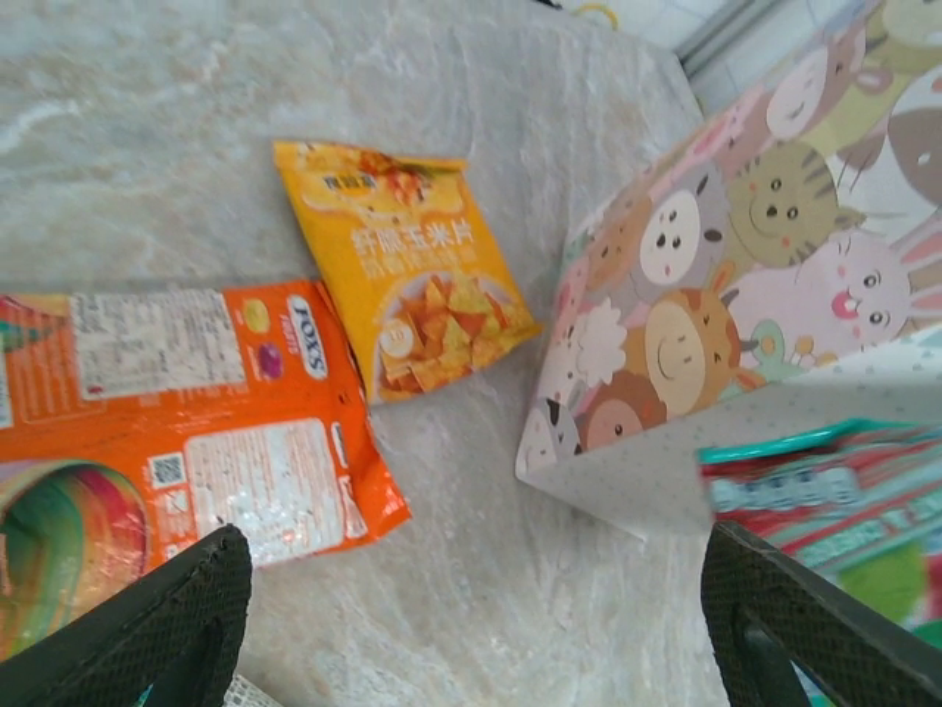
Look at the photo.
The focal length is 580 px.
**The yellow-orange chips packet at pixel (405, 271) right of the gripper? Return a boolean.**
false

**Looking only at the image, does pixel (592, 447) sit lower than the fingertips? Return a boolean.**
false

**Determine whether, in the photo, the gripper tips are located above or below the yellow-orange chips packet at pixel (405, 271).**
below

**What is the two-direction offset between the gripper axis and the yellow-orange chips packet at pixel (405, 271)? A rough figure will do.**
left by 0.04 meters; down by 0.03 meters

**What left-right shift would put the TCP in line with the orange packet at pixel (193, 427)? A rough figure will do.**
left by 0.11 meters

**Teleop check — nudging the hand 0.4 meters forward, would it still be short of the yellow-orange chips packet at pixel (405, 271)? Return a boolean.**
false

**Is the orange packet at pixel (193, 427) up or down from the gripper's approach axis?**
down

